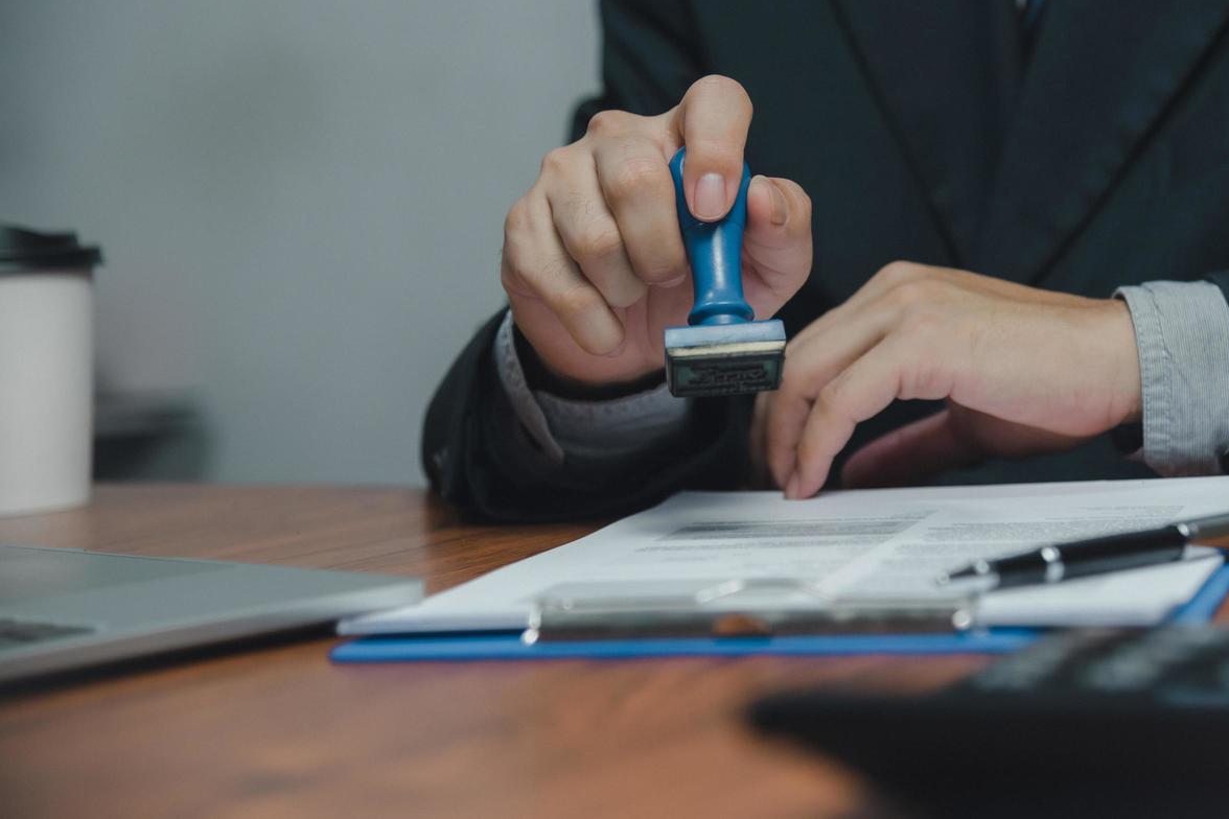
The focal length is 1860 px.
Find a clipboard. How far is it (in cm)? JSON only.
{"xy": [737, 641], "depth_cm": 54.7}
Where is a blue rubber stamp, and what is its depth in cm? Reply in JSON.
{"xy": [718, 310], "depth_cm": 71.0}
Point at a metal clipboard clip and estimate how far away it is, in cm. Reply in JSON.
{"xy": [731, 612], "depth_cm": 54.6}
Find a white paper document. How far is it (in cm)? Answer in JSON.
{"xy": [871, 551], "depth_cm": 63.6}
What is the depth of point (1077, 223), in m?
1.056
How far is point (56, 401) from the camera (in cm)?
101.6
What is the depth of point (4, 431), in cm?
100.0
